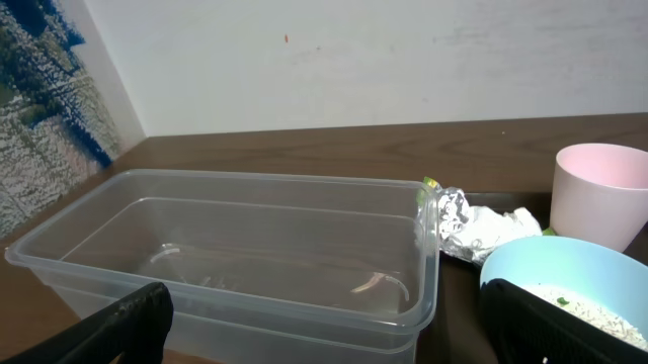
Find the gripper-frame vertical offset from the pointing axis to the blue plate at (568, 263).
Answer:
Shift 3.7 in down.
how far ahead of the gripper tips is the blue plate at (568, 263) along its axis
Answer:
Something like 5.0 in.
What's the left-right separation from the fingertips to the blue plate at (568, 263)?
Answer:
About 7.4 in right.
